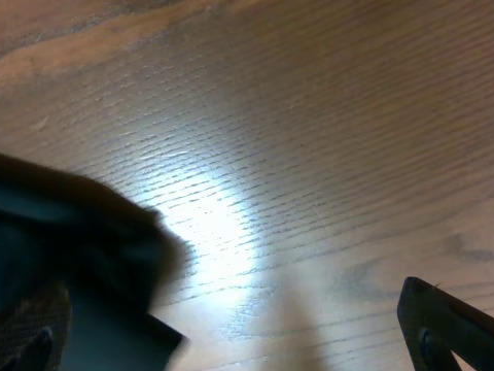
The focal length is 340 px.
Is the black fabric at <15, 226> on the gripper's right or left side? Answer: Going by the photo, left.
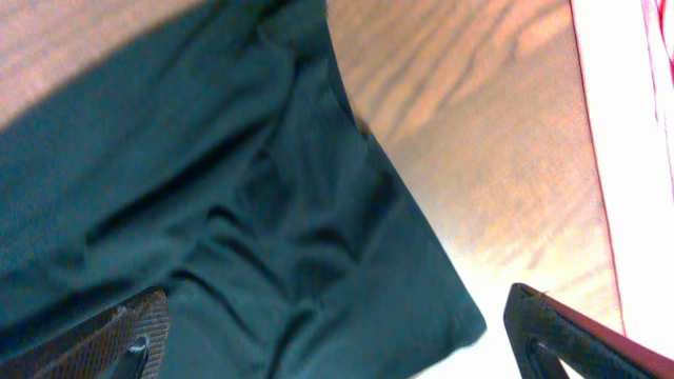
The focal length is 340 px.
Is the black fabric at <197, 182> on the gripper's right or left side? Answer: Going by the photo, left.
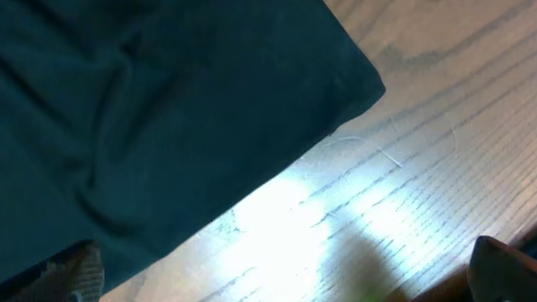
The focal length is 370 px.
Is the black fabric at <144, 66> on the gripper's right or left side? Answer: Going by the photo, left.
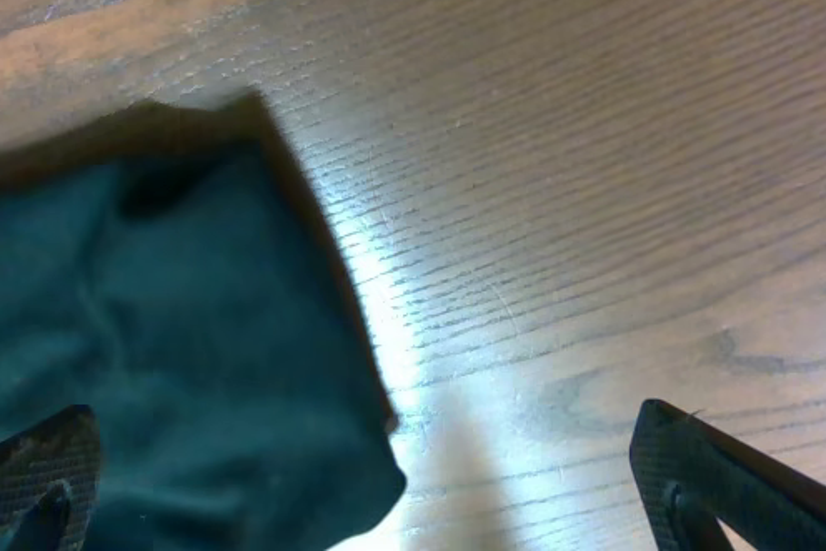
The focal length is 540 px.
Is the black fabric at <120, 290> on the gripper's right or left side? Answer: Going by the photo, left.
